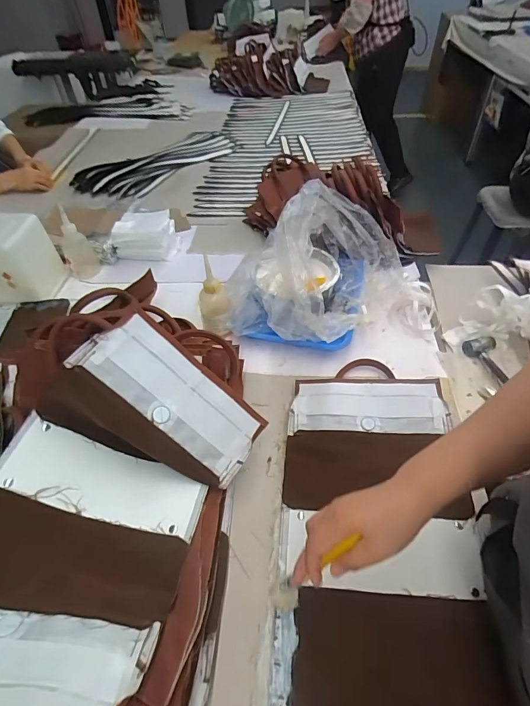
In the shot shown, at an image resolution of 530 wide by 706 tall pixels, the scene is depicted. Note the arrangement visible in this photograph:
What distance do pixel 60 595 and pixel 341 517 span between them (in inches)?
10.59

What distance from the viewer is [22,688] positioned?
0.275 m

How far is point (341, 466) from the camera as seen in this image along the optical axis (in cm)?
55.0

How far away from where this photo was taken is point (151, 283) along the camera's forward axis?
725mm

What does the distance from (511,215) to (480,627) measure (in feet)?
5.289

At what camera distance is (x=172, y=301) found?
2.802 feet

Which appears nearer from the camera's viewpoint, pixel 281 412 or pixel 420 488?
pixel 420 488

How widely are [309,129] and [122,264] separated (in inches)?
42.13

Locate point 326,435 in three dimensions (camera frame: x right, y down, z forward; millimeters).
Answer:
(95, 127, 591)

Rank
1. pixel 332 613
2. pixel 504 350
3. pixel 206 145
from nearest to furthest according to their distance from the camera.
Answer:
1. pixel 332 613
2. pixel 504 350
3. pixel 206 145

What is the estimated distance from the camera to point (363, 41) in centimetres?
223.3

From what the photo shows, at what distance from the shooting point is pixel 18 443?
47.8cm

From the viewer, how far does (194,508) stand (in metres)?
0.472

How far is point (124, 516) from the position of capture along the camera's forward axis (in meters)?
0.462

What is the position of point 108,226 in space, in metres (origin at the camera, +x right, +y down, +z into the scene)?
(-0.434, -0.352, 1.068)

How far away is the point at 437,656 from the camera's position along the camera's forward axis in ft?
1.341

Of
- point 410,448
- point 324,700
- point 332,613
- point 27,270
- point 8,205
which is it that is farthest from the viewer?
point 8,205

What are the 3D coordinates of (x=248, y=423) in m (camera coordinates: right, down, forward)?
(-0.022, 0.096, 0.522)

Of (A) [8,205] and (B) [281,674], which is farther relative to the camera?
(A) [8,205]

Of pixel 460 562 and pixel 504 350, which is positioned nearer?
pixel 460 562

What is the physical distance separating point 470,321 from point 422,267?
189mm

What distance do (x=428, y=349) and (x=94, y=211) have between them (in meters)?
0.923

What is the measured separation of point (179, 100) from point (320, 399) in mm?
1960
